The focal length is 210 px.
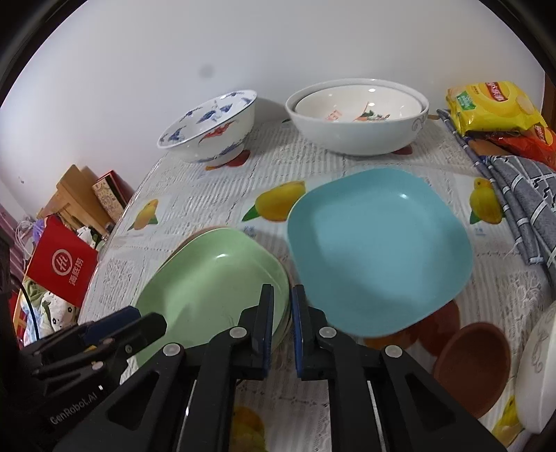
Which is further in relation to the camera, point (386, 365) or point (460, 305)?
point (460, 305)

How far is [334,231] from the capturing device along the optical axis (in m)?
0.191

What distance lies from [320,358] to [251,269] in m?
0.115

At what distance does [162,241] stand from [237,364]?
0.804ft

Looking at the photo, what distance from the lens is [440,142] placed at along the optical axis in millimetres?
232

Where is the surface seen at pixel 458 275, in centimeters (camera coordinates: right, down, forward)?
(13.1, 2.9, 11.7)

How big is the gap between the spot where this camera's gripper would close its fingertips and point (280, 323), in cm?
1.7

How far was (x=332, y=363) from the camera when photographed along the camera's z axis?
65 millimetres

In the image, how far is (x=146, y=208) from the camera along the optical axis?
0.322 m

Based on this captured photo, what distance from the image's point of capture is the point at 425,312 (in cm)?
11.0

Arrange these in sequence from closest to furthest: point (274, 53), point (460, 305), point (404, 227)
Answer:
point (460, 305), point (404, 227), point (274, 53)

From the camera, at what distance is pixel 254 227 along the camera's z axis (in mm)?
221

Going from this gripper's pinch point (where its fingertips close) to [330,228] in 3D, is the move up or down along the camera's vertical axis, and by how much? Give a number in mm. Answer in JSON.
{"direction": "up", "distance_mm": 44}

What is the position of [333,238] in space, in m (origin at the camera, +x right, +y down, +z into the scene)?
(0.045, 0.002, 0.188)

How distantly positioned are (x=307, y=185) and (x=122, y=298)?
11.04 inches

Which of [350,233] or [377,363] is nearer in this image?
[377,363]

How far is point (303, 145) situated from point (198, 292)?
0.245 m

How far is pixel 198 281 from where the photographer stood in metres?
0.189

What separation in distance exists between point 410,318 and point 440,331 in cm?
3.9

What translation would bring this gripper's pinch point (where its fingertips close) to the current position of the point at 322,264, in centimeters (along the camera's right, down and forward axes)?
(3.2, -1.3, 4.7)

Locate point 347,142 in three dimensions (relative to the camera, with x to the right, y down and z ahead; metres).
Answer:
(0.072, -0.104, 0.213)

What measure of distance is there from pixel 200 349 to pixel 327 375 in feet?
0.160

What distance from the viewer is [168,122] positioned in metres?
0.403

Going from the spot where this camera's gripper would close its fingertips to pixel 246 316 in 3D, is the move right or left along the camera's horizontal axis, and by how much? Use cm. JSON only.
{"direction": "left", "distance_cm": 1.7}

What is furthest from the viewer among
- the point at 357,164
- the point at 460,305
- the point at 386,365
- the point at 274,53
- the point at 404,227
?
the point at 274,53

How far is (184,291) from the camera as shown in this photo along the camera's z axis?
0.184m

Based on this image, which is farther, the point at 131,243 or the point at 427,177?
the point at 131,243
